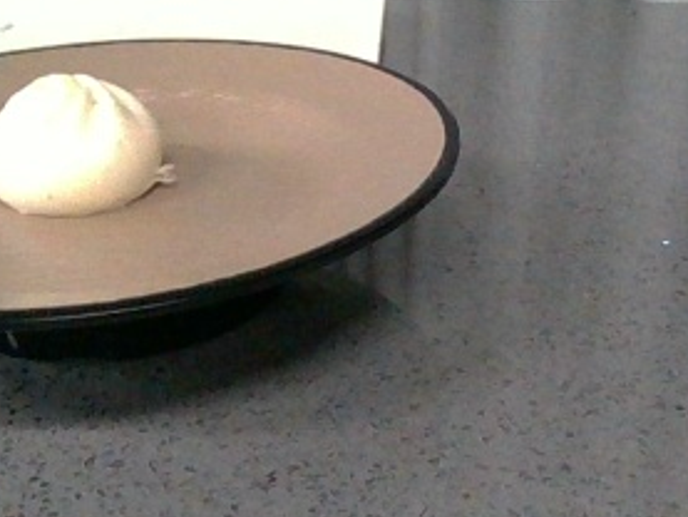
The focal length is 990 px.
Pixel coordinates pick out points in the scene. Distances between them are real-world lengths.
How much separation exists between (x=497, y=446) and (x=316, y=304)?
91mm

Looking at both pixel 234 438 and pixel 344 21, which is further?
pixel 344 21

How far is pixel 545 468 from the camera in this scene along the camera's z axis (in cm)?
24.1

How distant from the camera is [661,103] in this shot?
0.502 meters

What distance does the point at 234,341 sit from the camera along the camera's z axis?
11.80 inches

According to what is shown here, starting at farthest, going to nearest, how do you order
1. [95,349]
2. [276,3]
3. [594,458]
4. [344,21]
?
[276,3], [344,21], [95,349], [594,458]

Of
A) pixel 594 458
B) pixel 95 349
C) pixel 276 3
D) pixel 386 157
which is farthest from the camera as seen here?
pixel 276 3

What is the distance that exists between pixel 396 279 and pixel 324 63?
0.104m

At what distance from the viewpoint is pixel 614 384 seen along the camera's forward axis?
27.4cm

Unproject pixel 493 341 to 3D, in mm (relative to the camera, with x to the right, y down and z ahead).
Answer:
(45, 25, 296)

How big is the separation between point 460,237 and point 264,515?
163mm

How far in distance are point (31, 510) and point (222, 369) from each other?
0.072 meters

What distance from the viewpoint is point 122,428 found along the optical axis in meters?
0.262

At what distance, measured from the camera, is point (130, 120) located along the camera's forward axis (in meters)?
0.326

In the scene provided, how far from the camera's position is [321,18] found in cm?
63.0

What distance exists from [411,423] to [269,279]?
55 mm

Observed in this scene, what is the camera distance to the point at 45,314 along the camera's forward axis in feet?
0.749

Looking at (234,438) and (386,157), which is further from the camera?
(386,157)

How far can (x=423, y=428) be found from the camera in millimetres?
258

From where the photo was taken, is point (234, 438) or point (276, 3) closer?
point (234, 438)

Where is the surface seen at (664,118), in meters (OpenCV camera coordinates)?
(0.157, -0.068, 0.481)

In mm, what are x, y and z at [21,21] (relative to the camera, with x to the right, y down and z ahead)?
(-204, -149, 648)

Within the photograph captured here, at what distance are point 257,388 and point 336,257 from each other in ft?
0.156
